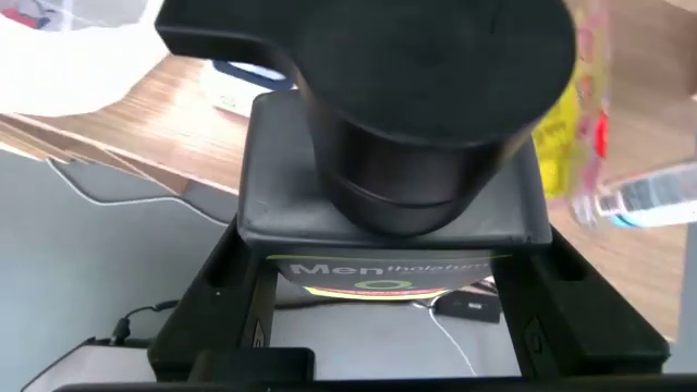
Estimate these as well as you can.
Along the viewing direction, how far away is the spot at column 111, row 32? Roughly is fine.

33 centimetres

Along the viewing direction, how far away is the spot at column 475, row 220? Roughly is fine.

8 centimetres

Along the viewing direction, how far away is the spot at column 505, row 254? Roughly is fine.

8 centimetres

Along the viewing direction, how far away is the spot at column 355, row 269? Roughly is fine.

10 centimetres

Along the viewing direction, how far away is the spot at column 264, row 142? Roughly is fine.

8 centimetres

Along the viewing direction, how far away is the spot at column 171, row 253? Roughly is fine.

98 centimetres

